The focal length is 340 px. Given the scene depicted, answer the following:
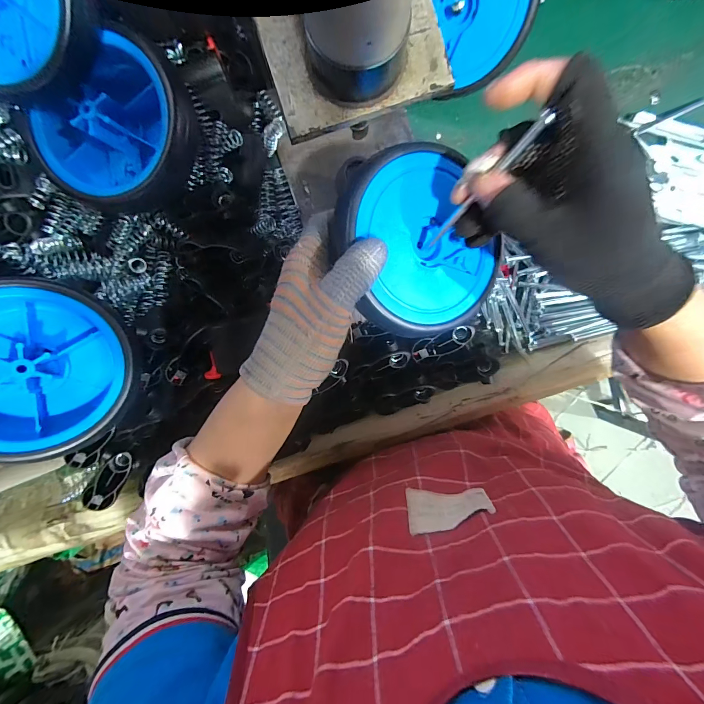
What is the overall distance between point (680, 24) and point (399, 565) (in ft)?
1.960

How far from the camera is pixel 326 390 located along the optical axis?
1.096 ft

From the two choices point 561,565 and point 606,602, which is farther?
point 561,565

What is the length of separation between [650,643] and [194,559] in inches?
10.93

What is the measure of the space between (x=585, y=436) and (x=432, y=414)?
931 mm

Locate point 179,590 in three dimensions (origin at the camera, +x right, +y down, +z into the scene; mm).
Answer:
(-125, 173, 249)

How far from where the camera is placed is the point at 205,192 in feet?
1.036

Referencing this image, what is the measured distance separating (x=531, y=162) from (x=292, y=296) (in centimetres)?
15.7

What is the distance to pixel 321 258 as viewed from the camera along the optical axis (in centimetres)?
23.1

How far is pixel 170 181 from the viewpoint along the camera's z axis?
0.291 metres

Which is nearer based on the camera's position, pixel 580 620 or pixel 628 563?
pixel 580 620

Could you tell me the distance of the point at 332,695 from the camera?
164 millimetres

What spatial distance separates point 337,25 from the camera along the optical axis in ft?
0.473

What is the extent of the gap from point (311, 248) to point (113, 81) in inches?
9.51

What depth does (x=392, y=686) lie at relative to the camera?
0.160 metres

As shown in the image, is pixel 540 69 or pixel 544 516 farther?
pixel 544 516

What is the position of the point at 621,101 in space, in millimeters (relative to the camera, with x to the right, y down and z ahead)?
(293, -273, 374)

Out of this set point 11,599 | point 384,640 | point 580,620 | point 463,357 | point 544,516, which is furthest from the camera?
point 11,599

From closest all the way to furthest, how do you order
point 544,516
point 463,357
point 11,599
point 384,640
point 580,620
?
point 580,620 → point 384,640 → point 544,516 → point 463,357 → point 11,599

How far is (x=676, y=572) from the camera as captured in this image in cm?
17.4

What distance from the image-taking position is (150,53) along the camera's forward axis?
0.253 metres

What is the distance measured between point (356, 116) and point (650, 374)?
0.264 meters

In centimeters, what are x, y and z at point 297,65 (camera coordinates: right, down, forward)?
(-2.7, -14.2, 17.1)
